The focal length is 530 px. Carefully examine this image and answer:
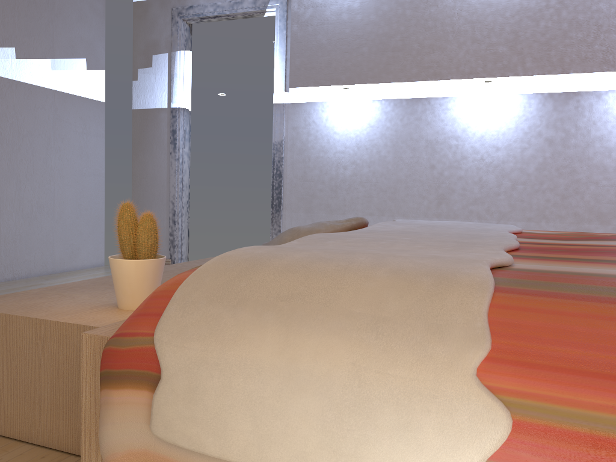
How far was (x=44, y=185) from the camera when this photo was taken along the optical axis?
3.74 m

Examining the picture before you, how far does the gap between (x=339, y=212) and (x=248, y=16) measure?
1.72 metres

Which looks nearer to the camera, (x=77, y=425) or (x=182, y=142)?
(x=77, y=425)

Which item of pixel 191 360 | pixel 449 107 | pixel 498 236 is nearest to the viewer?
pixel 191 360

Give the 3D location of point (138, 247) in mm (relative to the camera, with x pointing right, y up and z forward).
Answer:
(-432, -42, 1362)

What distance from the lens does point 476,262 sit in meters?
0.85

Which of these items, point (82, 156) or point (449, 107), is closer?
point (449, 107)

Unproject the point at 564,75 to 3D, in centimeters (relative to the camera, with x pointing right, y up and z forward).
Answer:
(154, 93, 319)

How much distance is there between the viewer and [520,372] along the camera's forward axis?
2.12ft

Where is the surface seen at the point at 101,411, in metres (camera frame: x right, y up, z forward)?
(-0.33, -0.29, 0.85)

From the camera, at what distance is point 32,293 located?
1528mm

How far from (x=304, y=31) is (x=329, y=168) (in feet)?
3.21

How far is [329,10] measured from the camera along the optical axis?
12.0ft

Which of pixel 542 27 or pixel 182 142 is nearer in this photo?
pixel 542 27

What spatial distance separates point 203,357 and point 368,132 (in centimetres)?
325

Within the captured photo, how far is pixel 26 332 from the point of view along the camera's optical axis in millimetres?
1254

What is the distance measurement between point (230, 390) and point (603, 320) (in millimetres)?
498

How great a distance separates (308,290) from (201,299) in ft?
0.56

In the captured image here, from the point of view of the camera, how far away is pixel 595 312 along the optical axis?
0.69 m

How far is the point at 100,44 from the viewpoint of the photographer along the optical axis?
13.7 ft

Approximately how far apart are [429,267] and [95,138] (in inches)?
153

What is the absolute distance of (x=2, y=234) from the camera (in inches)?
136

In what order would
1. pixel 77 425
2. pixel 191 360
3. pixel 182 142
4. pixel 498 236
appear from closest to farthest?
pixel 191 360
pixel 77 425
pixel 498 236
pixel 182 142
